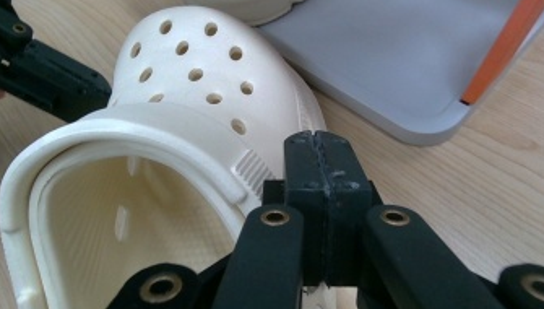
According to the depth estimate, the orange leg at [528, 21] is 156mm from the camera.
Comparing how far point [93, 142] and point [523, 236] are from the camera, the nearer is point [93, 142].
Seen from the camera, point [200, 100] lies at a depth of 139mm.
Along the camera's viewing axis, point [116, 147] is 93mm out.
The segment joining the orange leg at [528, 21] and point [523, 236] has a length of 98mm.
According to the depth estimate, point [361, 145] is 194mm from the camera.
